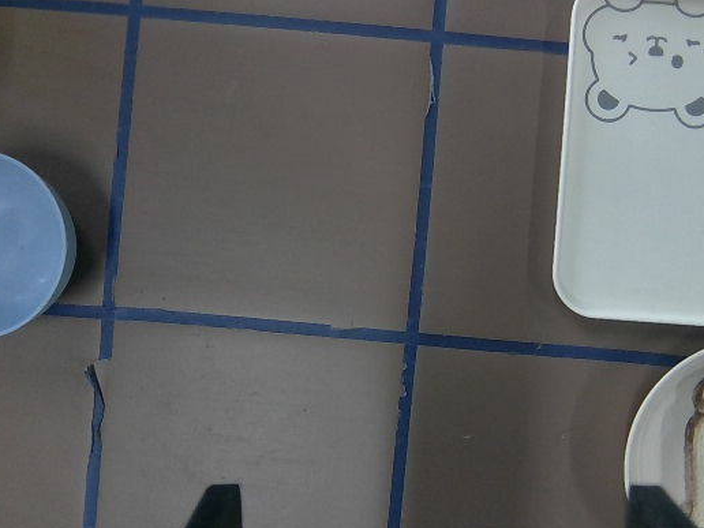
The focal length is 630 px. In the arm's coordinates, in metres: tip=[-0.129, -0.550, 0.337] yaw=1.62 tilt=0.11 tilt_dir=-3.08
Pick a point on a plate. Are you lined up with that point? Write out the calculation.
Plate: pixel (650, 435)
Where the gripper would land: (397, 347)
Gap right in the picture ≈ 0.195 m
Gap up in the picture ≈ -0.072 m
Picture right, in the arm's axes = (cos(yaw), sin(yaw)) = (cos(1.62), sin(1.62)) = (-0.049, 0.999)
Picture up, in the arm's axes = (-sin(yaw), cos(yaw)) = (-0.999, -0.049)
Move = gap right × picture right + gap up × picture up = 0.195 × (-0.049, 0.999) + (-0.072) × (-0.999, -0.049) = (0.062, 0.198) m
Target = tip + move = (-0.129, -0.550) + (0.062, 0.198) = (-0.067, -0.352) m
Distance to move = √(0.062² + 0.198²) = 0.207 m
Lined up (within 0.02 m)? 0.207 ≥ 0.02, so no
